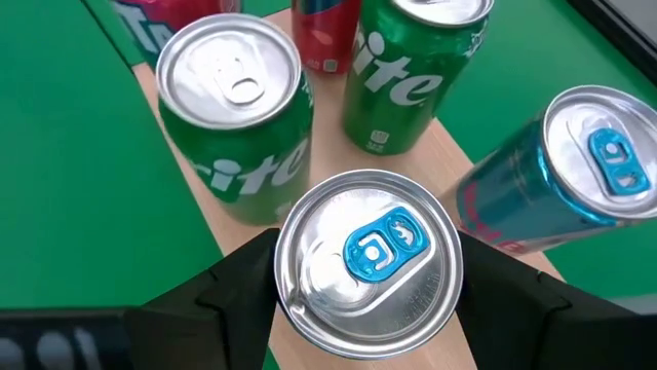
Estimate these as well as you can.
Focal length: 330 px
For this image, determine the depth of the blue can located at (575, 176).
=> 117 mm
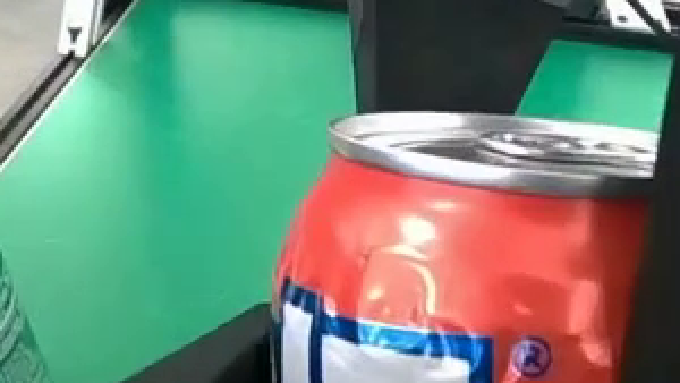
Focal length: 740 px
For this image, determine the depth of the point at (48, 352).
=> 358 mm
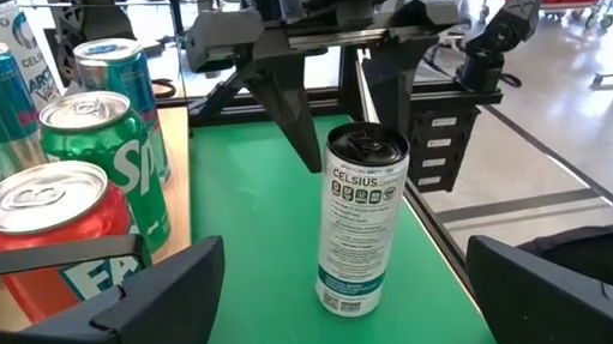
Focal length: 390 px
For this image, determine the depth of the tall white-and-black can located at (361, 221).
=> 269 mm
